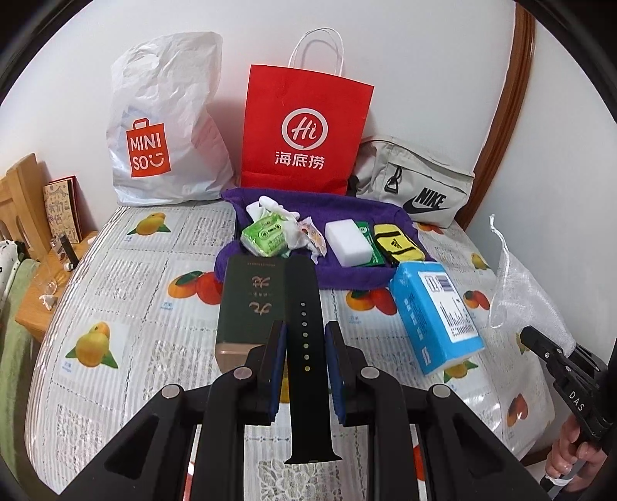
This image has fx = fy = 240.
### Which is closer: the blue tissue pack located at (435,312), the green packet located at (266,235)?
blue tissue pack

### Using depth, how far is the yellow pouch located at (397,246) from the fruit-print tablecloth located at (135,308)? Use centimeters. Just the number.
42.8

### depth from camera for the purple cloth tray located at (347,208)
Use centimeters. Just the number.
48.2

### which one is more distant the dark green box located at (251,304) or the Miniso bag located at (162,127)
Miniso bag

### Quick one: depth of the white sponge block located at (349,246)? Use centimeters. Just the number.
35.2

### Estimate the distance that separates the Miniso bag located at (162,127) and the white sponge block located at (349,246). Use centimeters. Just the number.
35.1

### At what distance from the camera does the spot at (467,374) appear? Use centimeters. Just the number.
26.5

